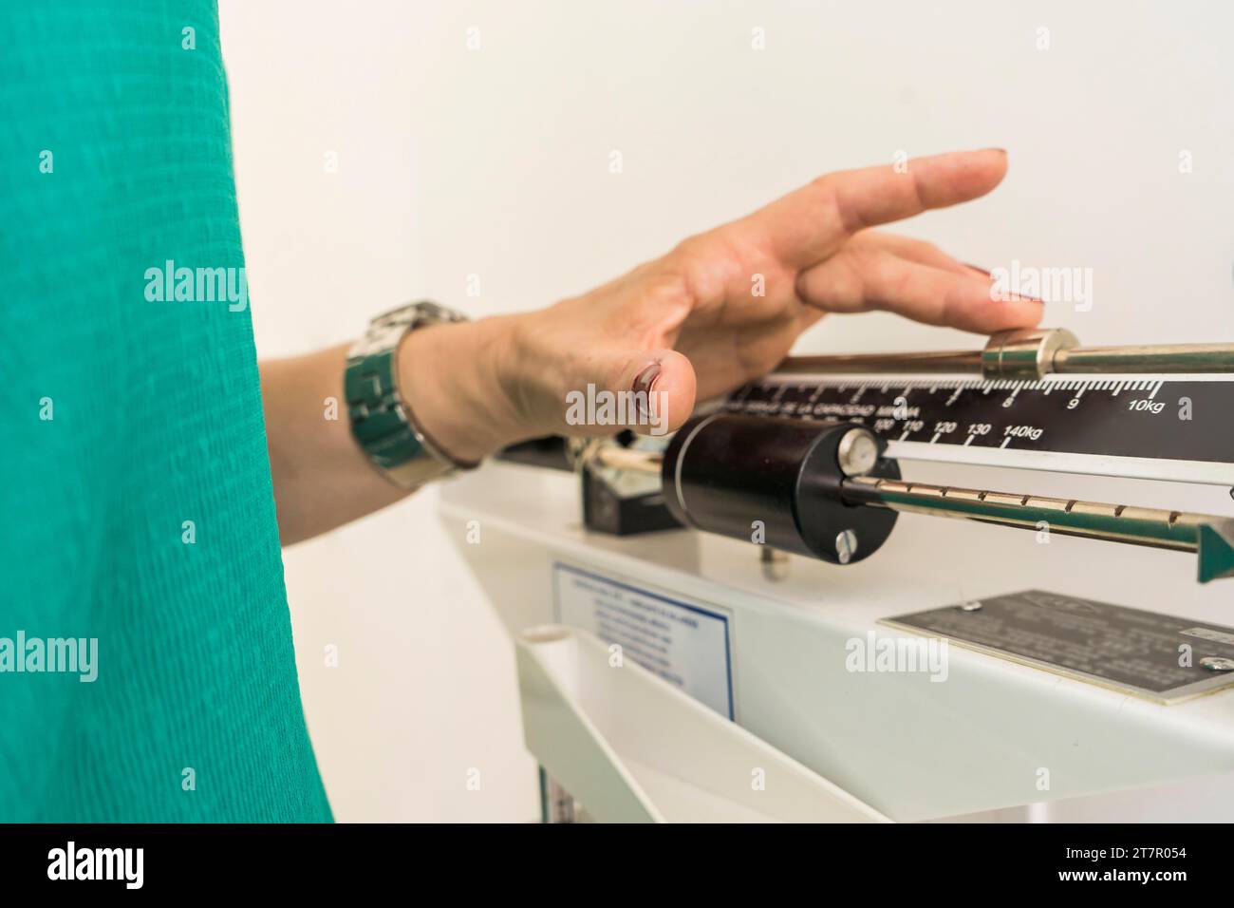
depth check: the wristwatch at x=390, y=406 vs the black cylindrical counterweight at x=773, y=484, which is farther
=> the wristwatch
